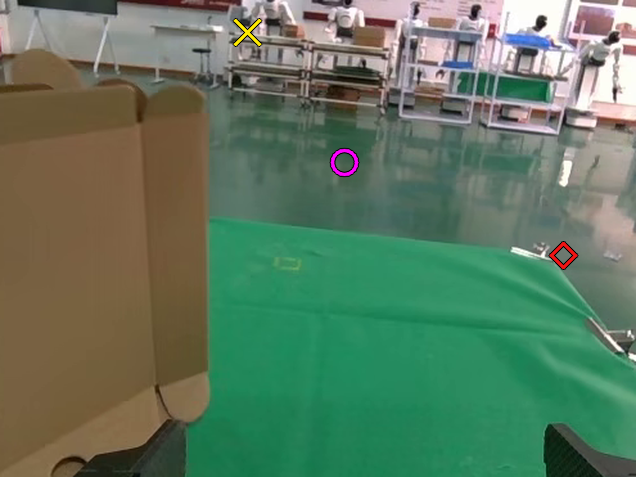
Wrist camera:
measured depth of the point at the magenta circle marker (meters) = 4.12
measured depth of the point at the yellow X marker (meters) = 5.55
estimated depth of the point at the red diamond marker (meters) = 2.94
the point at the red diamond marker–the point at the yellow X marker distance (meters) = 4.19
